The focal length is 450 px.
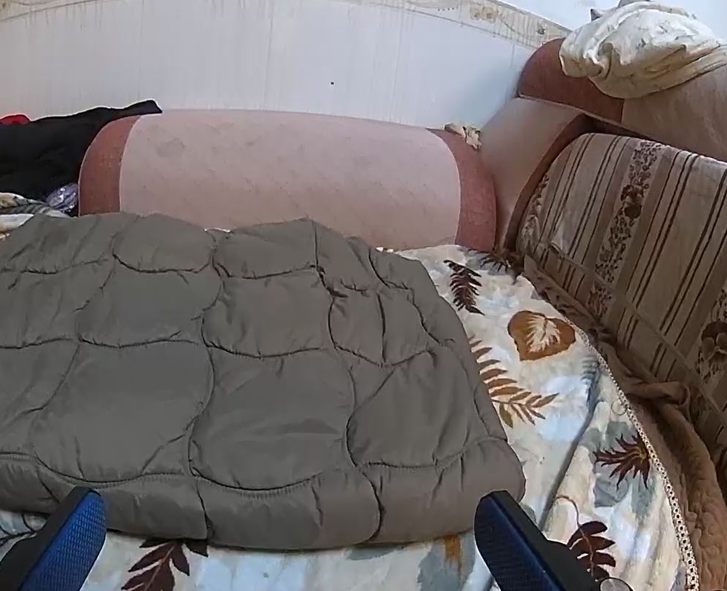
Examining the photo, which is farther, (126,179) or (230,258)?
(126,179)

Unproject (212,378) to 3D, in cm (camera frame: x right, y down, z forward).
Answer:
(-9.4, 5.1, 26.7)

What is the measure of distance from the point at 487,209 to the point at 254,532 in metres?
0.778

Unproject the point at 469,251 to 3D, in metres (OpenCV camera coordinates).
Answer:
(0.197, -0.085, 0.818)

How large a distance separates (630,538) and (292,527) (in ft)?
0.939

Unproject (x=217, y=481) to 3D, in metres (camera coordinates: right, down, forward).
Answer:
(-0.078, 0.101, 0.219)

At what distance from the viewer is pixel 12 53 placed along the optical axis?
72.4 cm

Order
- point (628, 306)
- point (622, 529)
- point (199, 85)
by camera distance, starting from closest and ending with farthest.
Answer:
point (622, 529) < point (628, 306) < point (199, 85)

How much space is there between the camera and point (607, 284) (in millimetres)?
627

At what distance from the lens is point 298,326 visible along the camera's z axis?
0.319m

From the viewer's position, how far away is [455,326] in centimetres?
38.1

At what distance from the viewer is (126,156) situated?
27.21 inches

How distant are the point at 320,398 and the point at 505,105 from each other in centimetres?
101.1

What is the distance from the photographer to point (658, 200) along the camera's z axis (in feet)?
1.769

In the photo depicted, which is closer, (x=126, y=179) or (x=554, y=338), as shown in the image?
(x=554, y=338)

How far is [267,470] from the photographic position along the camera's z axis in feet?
0.752

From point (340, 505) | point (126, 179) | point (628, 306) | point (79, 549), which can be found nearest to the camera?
point (79, 549)

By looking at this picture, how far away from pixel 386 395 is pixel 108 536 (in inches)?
8.23

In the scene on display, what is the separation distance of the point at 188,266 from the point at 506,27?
40.92 inches

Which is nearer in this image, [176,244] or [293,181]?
[176,244]

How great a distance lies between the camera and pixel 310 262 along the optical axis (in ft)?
1.265

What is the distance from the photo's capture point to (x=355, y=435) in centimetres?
26.6

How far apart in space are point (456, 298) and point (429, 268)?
0.403ft
